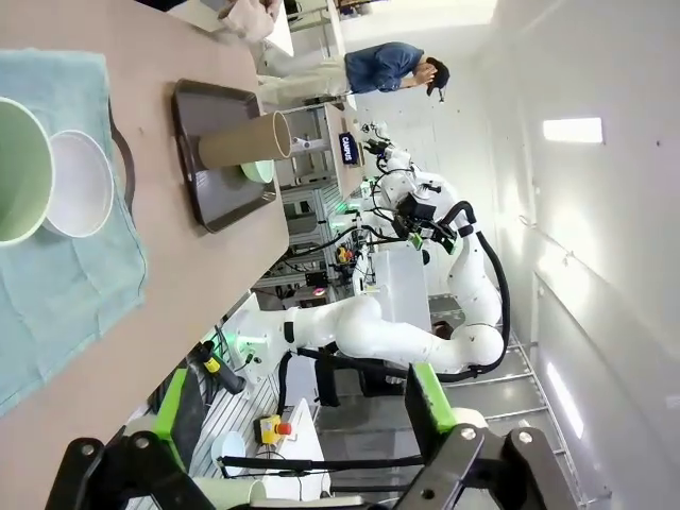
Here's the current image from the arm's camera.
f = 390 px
Q1. Can you tell me if the white bowl at (81, 202) is right or left of the tan cup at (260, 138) in this shot? Return JSON.
A1. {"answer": "left"}

Q2. Is the tan cup too wide for fingers limited to a 5 centimetres opening? Return JSON.
A2. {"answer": true}

Q3. To end up at the tan cup, does the white bowl at (81, 202) have to move farther from the camera or closer to it? Return JSON.
A3. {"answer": "farther"}

